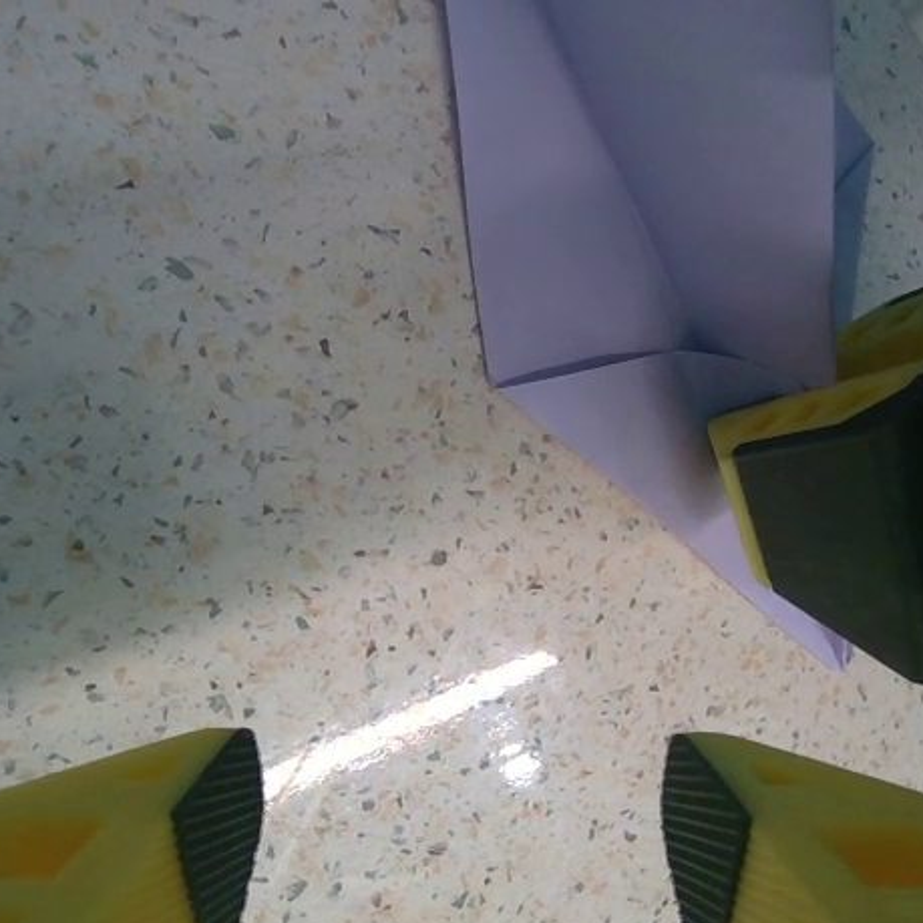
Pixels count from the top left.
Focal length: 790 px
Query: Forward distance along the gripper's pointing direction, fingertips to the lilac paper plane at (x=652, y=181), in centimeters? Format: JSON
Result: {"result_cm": 12.2}
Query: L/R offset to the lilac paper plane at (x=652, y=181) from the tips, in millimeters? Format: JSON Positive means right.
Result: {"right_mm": 42}
